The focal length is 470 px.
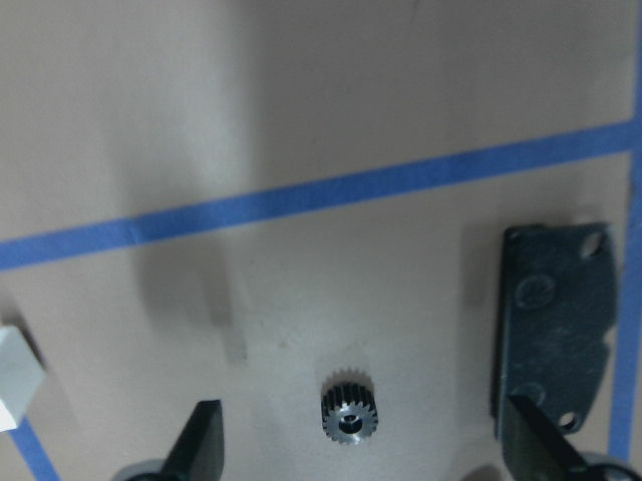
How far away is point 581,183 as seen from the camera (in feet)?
0.517

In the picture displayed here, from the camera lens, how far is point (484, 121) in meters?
0.148

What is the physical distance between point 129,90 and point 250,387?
0.374ft

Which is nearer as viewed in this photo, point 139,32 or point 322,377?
point 139,32

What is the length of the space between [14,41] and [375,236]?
4.85 inches

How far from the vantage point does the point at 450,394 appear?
18.8 cm

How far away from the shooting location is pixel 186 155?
147 mm

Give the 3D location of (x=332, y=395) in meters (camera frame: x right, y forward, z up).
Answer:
(0.003, 0.180, -0.059)

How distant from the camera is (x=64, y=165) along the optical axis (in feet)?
0.479

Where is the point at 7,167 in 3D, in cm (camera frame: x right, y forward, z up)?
(-9.9, 14.5, 2.3)

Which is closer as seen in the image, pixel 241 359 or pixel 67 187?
pixel 67 187

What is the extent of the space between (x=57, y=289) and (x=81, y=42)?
8.2 cm

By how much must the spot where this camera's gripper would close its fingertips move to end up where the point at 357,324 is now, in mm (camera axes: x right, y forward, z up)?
(0, 13, 27)

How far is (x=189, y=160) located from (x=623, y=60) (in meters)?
0.139

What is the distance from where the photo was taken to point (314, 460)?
0.646ft

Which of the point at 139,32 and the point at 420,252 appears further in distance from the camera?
the point at 420,252

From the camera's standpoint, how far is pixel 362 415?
0.176 metres

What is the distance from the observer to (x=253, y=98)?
5.57 inches

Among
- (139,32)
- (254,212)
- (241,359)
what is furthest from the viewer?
(241,359)

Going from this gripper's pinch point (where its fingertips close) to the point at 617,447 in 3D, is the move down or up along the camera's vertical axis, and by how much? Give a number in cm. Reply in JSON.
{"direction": "down", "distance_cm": 3.3}

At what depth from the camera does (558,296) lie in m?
0.163

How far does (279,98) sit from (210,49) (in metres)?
0.024

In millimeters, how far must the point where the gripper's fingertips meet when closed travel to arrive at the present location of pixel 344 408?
16

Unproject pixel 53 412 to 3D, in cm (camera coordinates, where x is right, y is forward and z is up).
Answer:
(-10.5, 18.1, -6.6)

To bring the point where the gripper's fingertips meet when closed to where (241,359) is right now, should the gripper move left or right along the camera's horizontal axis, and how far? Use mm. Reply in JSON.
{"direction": "left", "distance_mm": 44}

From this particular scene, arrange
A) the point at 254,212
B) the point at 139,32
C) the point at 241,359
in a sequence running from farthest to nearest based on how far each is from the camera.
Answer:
the point at 241,359 > the point at 254,212 > the point at 139,32

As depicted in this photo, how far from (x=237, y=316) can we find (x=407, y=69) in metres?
0.102
